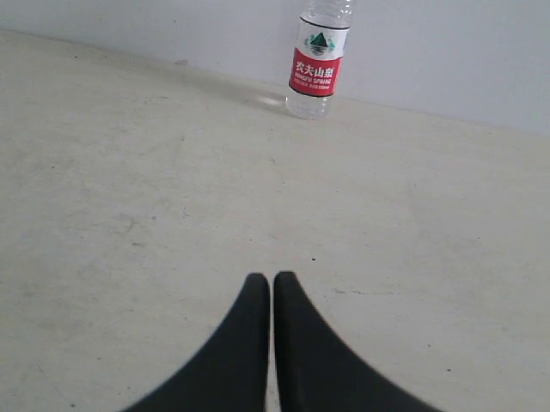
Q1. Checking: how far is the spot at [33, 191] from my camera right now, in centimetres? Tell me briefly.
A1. The estimated depth of the spot at [33, 191] from the camera is 38.9cm.

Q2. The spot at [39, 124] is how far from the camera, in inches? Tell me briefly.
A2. The estimated depth of the spot at [39, 124] from the camera is 18.9in.

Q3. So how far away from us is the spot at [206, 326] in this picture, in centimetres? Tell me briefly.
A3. The spot at [206, 326] appears at a camera distance of 30.2cm.

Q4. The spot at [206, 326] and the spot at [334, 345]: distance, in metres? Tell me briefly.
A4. A straight line from the spot at [206, 326] to the spot at [334, 345] would be 0.240m long.

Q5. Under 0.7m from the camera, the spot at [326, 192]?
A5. yep

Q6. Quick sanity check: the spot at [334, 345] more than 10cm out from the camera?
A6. nope

